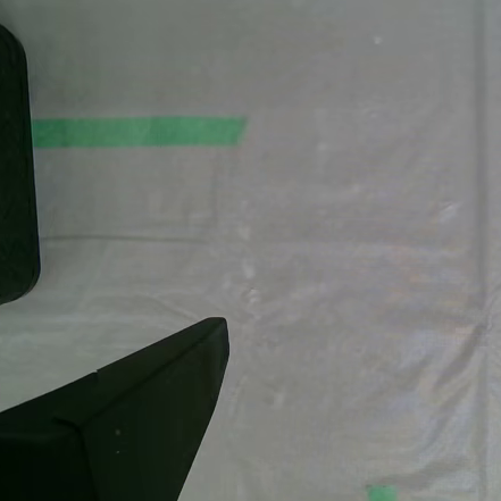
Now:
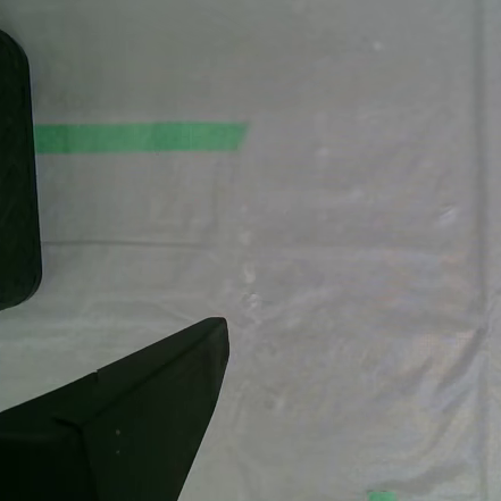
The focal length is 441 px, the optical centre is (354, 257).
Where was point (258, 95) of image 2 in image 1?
[257, 90]
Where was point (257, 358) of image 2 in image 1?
[256, 353]
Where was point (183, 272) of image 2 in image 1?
[182, 267]
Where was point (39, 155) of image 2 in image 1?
[37, 149]
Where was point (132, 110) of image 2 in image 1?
[130, 105]
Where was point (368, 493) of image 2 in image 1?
[367, 489]
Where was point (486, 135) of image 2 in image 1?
[486, 130]
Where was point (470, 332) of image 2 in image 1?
[470, 327]
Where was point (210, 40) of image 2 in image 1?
[209, 34]
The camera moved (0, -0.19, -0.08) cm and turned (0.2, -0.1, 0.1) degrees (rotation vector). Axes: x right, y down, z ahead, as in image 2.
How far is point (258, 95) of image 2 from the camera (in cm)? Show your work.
Same point in image 1: (257, 90)
Lens distortion: small
Without the rotation = (257, 90) rotated by (-0.2, 0.1, -0.1) degrees = (258, 92)
Parallax in y = 92 - 95 = -3 px, too small to triangulate
Estimated depth: about 29.3 cm
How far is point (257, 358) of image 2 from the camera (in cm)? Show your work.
Same point in image 1: (256, 353)
Lens distortion: small
Without the rotation = (256, 353) rotated by (-0.2, 0.1, -0.1) degrees = (257, 355)
Parallax in y = 355 - 358 = -3 px, too small to triangulate
Estimated depth: about 30.2 cm
